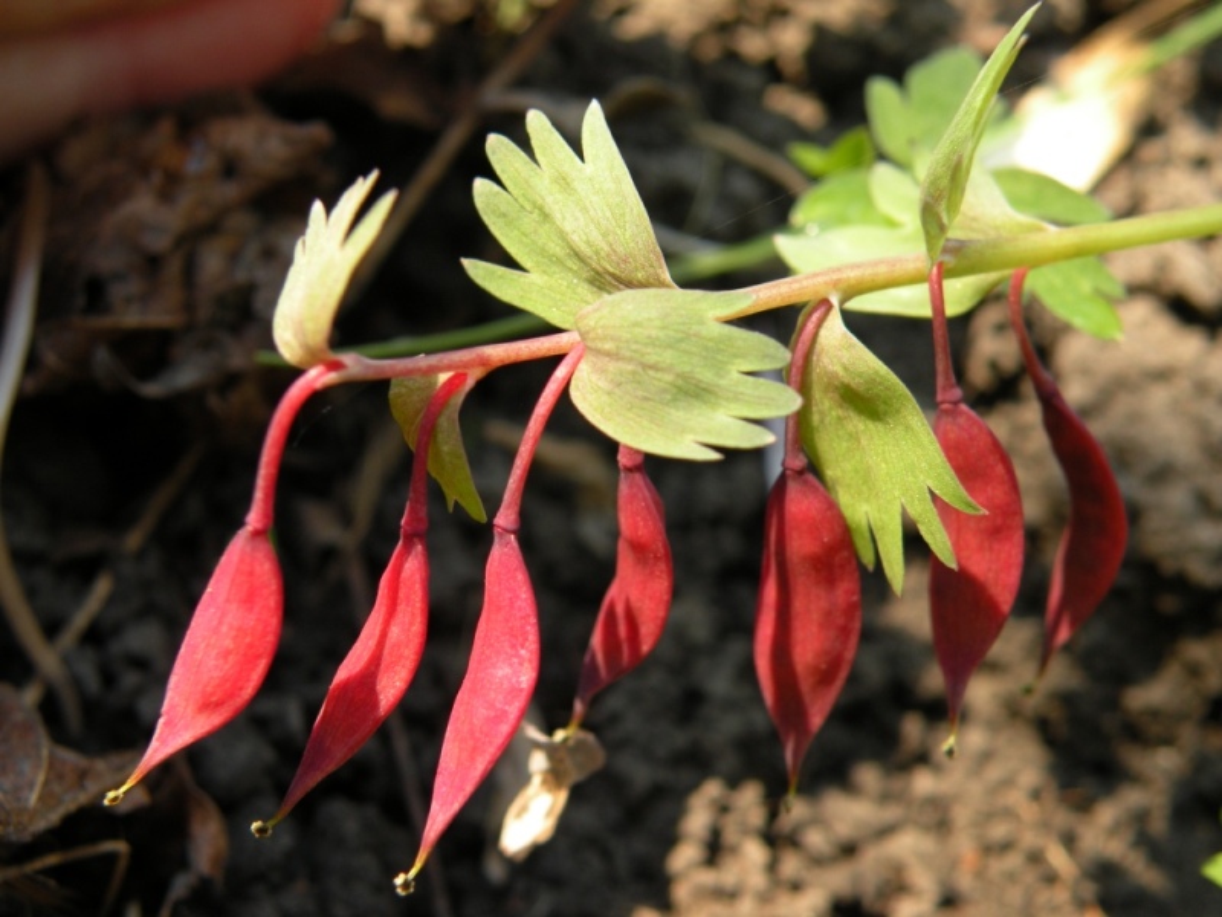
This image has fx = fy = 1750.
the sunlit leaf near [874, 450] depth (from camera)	0.104 meters
